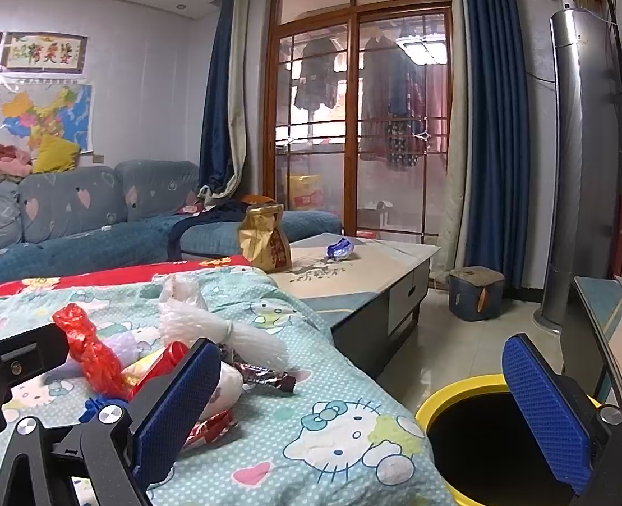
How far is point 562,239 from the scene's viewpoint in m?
1.464

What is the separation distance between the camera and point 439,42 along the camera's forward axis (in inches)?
84.35

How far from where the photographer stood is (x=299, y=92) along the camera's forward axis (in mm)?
2887

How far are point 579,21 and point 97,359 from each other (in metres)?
2.227

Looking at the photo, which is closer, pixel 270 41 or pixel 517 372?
pixel 517 372

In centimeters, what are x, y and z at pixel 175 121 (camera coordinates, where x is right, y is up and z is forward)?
(-150.5, 140.0, 337.4)

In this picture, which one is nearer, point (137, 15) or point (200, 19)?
point (137, 15)

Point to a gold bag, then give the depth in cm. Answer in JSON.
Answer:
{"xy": [265, 240], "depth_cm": 126.4}

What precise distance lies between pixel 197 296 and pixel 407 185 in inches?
94.23

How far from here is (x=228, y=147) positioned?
9.392ft

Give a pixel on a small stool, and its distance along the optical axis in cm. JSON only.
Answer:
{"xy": [478, 293], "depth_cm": 171.0}

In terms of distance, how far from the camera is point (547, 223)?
1.793m

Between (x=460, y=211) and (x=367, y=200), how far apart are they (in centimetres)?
89.9

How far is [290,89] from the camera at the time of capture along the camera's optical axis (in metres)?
2.922

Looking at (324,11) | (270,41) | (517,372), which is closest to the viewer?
(517,372)

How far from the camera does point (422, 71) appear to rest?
7.566 feet

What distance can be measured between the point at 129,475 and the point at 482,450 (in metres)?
0.543

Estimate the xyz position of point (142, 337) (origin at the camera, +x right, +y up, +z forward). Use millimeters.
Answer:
(-246, -120, 448)

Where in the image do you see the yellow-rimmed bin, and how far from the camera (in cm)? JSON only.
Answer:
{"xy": [492, 447], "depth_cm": 42.1}

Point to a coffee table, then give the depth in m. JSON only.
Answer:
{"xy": [374, 273], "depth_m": 1.272}

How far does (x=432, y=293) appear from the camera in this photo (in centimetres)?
217.5
